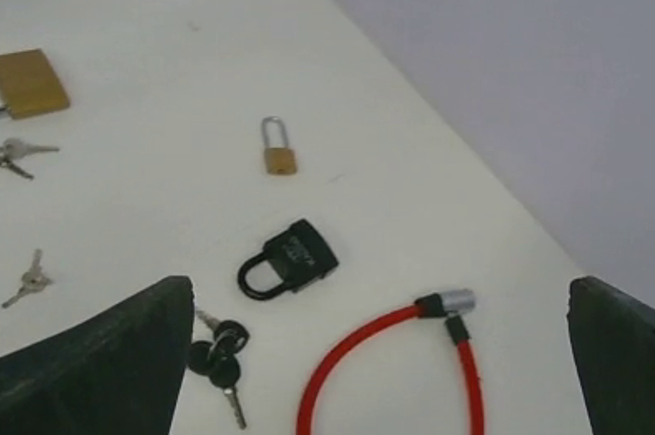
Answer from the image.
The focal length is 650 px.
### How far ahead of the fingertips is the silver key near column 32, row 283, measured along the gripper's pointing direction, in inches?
7.7

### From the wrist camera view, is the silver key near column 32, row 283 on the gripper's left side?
yes

